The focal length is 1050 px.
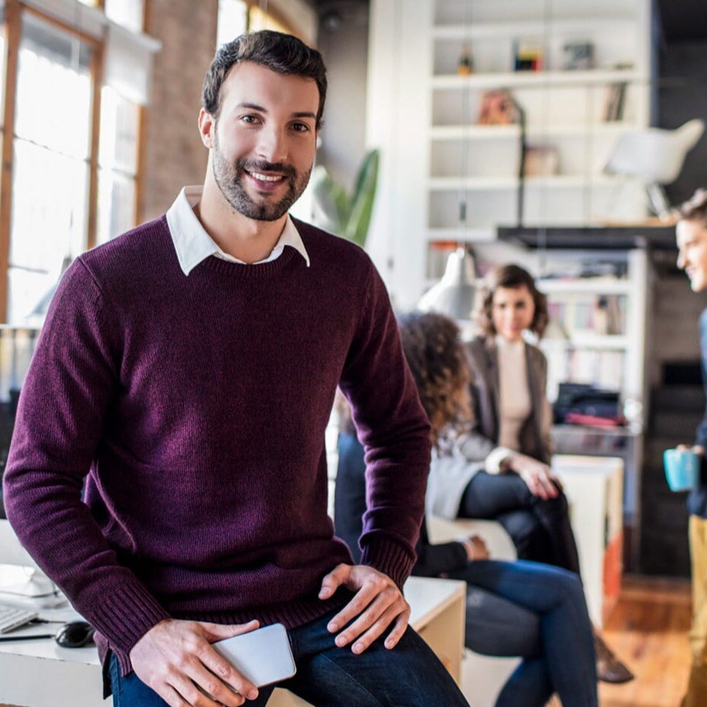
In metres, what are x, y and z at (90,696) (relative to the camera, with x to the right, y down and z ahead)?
(-0.38, 0.49, 1.51)

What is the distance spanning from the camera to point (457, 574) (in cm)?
259

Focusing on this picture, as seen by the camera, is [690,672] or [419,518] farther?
[690,672]

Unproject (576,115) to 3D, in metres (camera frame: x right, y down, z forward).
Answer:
(1.76, -1.88, 8.33)

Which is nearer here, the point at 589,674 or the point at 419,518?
the point at 419,518

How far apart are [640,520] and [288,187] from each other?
585 cm

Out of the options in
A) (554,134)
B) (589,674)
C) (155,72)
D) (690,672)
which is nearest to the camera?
(589,674)

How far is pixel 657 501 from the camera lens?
685cm

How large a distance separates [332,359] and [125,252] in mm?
333

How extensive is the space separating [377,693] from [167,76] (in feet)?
19.9

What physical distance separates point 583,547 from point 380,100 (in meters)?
5.06

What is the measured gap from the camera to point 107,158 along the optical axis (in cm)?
640

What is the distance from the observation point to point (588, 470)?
4.59m

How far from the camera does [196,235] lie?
56.5 inches

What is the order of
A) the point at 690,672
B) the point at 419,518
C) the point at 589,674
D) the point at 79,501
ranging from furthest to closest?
the point at 690,672 → the point at 589,674 → the point at 419,518 → the point at 79,501

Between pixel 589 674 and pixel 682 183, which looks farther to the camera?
pixel 682 183

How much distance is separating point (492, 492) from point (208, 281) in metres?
1.84

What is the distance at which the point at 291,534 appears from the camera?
143cm

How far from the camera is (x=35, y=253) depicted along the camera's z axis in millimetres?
5789

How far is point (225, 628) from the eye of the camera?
1318 millimetres

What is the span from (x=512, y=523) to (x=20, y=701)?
187cm

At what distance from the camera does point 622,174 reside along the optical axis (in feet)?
23.4

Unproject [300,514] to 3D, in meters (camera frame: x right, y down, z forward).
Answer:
(-0.07, 0.22, 1.45)
